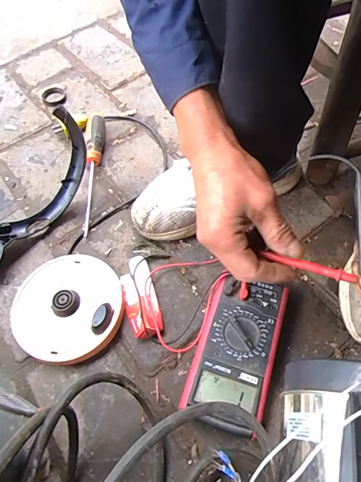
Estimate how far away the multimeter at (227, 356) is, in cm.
40.7
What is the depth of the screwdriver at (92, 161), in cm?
56.4
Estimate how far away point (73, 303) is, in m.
0.43
